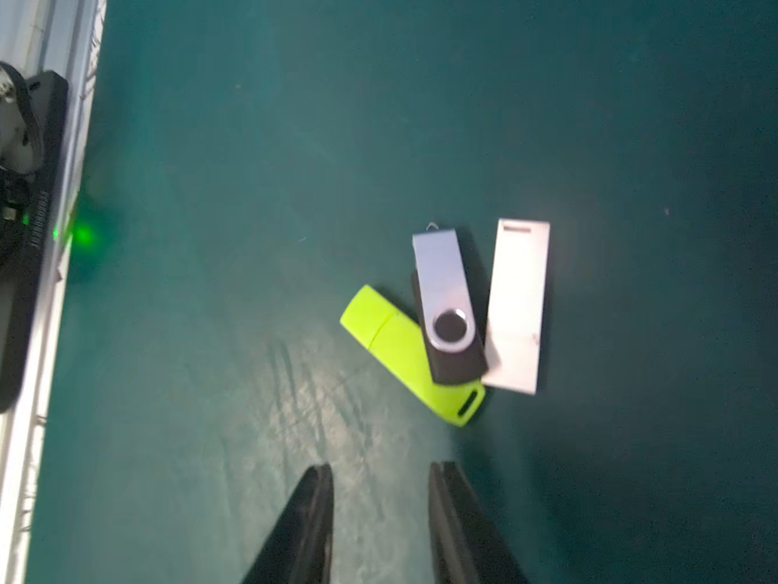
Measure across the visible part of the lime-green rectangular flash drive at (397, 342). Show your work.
Physical span ≈ 6.0 cm
Edge pixels: (351, 301), (475, 413)
Apparent span = √((475 - 351)² + (413 - 301)²) = 167 px
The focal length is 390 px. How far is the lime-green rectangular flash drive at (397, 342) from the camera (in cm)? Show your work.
Depth = focal length · physical span / apparent span = 390 · 6.0 / 167 = 14.0 cm
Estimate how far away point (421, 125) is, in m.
0.18
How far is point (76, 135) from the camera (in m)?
0.24
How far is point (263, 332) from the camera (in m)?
0.17
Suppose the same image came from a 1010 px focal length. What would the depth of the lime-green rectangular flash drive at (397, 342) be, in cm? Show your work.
Depth = focal length · physical span / apparent span = 1010 · 6.0 / 167 = 36.3 cm
